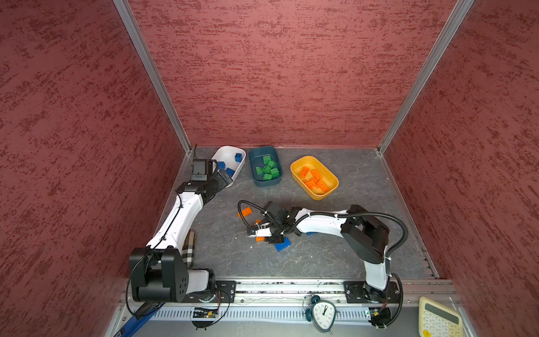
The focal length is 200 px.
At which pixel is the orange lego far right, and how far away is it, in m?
(318, 176), 1.080 m
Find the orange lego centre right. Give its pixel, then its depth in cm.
(312, 185), 104.5 cm
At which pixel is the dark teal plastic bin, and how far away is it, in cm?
(267, 170), 110.4 cm
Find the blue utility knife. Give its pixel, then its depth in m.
(143, 318), 0.693 m
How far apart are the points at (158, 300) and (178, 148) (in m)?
0.926
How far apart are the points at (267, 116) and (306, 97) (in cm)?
23.1
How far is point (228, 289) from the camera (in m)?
0.760
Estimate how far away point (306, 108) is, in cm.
105.1
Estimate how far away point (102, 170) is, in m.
0.661
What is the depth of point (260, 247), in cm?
87.0
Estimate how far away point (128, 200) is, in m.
0.778
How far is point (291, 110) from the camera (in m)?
1.054
